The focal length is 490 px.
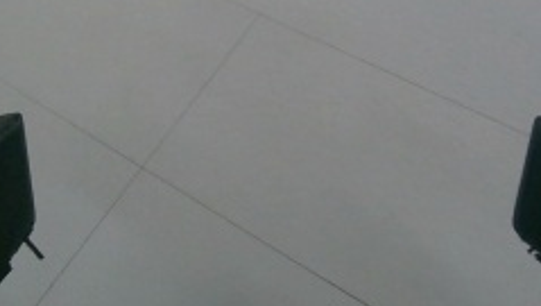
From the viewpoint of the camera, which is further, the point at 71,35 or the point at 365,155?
the point at 71,35

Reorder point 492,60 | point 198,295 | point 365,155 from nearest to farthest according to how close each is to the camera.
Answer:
point 198,295
point 365,155
point 492,60

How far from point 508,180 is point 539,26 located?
0.082m

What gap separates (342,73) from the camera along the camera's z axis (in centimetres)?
21.8

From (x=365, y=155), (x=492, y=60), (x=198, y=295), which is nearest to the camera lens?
(x=198, y=295)

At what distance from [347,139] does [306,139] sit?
0.017m

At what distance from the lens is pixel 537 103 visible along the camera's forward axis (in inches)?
8.45

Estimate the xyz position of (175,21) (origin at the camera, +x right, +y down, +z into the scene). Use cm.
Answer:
(-4.6, -6.3, 22.8)

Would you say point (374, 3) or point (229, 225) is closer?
point (229, 225)

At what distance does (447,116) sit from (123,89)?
0.139m

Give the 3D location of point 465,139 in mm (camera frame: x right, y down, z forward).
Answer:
(78, -6, 207)

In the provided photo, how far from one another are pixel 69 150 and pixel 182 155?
48 millimetres

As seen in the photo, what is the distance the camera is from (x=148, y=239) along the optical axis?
7.32 inches

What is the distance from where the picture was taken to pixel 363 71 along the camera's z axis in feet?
0.718

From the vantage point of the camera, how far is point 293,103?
8.33 inches

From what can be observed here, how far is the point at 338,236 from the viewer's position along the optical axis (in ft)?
0.620

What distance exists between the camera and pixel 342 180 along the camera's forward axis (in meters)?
0.198

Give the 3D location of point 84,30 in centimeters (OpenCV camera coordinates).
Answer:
(-8.9, -5.8, 22.5)

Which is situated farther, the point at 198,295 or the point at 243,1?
the point at 243,1

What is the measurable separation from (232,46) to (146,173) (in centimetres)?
7.1

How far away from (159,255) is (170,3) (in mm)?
121

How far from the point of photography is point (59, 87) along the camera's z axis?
0.694 feet

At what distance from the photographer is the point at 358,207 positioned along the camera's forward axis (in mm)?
194
